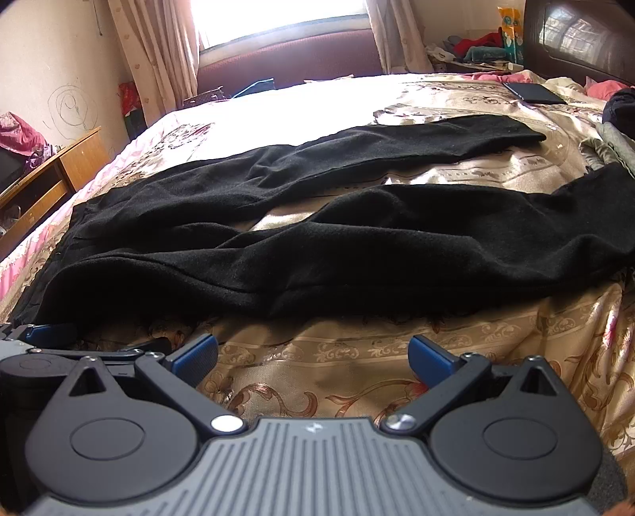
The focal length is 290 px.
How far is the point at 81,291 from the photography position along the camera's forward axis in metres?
0.185

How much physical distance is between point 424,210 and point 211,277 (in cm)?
18.4

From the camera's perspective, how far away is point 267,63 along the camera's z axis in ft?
5.960

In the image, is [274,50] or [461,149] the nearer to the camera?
[461,149]

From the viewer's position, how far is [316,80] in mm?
1861

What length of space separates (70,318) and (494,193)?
406 mm

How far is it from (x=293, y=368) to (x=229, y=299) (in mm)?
66

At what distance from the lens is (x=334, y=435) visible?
0.174 ft

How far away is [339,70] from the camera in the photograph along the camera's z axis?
1813 mm

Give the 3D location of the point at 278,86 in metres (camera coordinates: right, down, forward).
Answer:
(-0.252, -1.327, 1.875)

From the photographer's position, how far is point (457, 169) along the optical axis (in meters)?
0.322

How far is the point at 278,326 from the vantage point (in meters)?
0.205

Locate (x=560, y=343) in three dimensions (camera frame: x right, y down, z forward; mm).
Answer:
(182, 56, 153)

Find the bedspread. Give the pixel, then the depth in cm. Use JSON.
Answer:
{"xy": [317, 357], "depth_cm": 18.4}

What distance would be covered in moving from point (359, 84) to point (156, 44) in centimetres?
192.9

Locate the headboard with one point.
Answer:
[575, 40]

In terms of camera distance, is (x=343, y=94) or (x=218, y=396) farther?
(x=343, y=94)

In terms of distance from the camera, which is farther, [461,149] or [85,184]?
[85,184]

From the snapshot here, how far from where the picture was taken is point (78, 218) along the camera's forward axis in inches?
15.69
